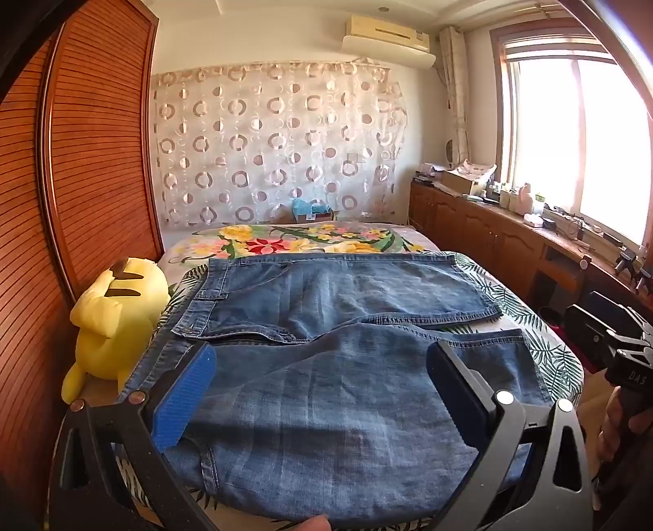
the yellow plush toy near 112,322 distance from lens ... 38cm
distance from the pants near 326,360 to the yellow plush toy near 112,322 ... 46cm
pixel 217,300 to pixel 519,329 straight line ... 44cm
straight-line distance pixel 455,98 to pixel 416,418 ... 244cm
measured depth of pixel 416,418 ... 20cm
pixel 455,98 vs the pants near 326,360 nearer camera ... The pants near 326,360
